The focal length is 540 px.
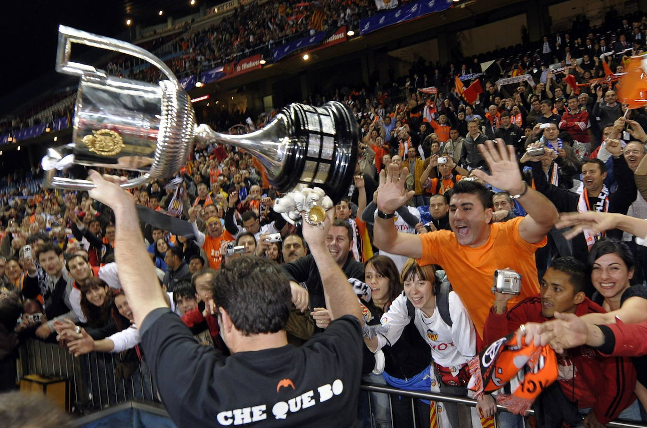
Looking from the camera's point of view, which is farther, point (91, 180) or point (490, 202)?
point (490, 202)

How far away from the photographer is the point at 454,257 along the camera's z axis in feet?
9.48

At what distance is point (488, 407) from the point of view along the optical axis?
2.24 metres

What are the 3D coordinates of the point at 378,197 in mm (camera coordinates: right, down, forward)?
(274, -82, 2707)

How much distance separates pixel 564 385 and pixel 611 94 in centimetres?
550

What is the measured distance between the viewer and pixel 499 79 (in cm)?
1097

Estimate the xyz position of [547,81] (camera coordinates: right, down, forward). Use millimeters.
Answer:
(3676, -2176, 8883)

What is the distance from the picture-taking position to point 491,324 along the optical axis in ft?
8.00

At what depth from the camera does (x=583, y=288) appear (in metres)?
2.52

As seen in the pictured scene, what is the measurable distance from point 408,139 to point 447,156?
2.90 meters

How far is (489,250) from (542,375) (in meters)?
1.07

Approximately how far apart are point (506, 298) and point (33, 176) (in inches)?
1012

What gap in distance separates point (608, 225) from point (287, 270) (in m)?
1.73

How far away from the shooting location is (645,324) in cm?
195

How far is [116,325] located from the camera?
3.78m

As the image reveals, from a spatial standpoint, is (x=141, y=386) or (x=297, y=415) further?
(x=141, y=386)

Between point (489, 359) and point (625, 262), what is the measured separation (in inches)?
45.0

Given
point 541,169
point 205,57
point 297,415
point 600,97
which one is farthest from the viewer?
point 205,57

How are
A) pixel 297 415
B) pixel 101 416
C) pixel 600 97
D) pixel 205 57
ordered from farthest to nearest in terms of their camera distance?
pixel 205 57
pixel 600 97
pixel 101 416
pixel 297 415

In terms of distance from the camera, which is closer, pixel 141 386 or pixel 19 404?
pixel 19 404

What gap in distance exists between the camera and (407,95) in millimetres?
14250

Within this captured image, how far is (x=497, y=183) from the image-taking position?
8.02ft

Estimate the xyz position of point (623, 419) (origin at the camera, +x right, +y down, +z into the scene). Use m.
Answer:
(1.27, 0.87, 2.29)
